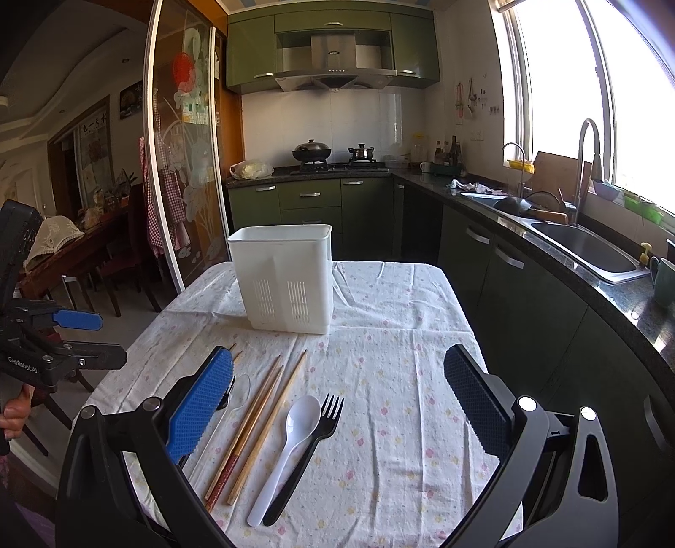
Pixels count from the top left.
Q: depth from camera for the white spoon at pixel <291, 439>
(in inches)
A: Maybe 9.6 in.
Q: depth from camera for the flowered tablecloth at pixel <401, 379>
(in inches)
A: Maybe 12.5 in.
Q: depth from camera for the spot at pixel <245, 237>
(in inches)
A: Maybe 15.5 in.
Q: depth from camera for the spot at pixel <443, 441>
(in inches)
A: Maybe 8.9 in.
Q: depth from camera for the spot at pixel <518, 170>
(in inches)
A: Maybe 44.2 in.
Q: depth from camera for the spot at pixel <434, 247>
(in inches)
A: Maybe 48.3 in.
